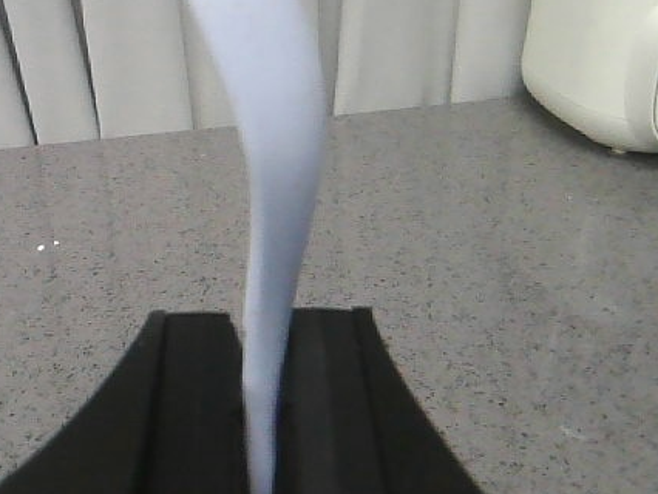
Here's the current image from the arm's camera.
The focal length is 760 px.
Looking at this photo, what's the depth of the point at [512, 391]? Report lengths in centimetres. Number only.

46.0

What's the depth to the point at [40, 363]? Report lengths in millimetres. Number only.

473

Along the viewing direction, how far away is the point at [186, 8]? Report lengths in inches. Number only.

27.5

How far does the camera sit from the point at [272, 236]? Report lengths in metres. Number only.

0.096

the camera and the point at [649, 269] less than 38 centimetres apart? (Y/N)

N

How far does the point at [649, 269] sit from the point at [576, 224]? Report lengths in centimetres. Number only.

6.5

